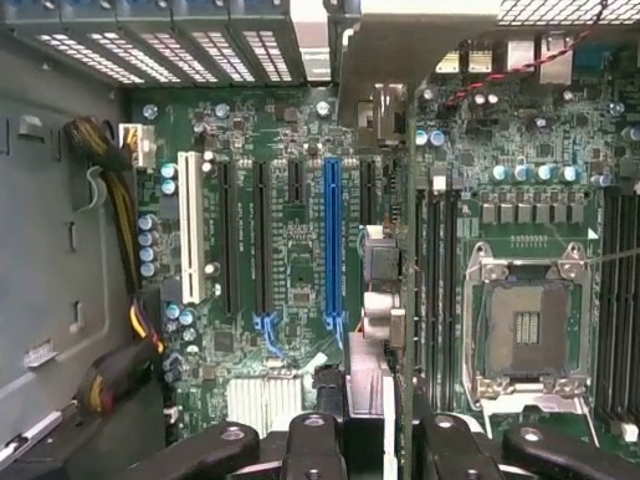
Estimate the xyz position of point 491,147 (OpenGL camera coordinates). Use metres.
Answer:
(0.100, 0.054, -0.280)

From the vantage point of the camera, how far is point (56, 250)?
22.5 cm

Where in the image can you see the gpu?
(374, 371)

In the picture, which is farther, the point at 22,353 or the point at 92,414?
the point at 92,414

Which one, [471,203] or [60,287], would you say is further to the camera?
[471,203]

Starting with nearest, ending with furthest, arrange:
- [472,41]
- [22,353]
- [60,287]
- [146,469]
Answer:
[146,469] < [22,353] < [60,287] < [472,41]

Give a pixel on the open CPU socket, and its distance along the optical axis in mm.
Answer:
(530,323), 287 mm

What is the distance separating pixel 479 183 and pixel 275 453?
0.717 ft

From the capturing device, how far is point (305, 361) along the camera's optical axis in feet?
0.966

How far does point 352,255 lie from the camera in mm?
286

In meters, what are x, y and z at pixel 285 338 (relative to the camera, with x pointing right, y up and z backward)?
(-0.021, -0.059, -0.294)

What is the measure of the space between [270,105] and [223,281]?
0.106 meters

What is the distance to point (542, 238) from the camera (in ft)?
0.926

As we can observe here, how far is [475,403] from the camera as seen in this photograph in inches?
11.43

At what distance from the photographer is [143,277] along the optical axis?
293 mm

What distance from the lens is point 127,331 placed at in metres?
0.290

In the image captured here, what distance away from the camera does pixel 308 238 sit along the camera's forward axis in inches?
11.36

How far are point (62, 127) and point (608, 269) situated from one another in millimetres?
300

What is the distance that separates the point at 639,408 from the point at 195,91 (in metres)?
0.326
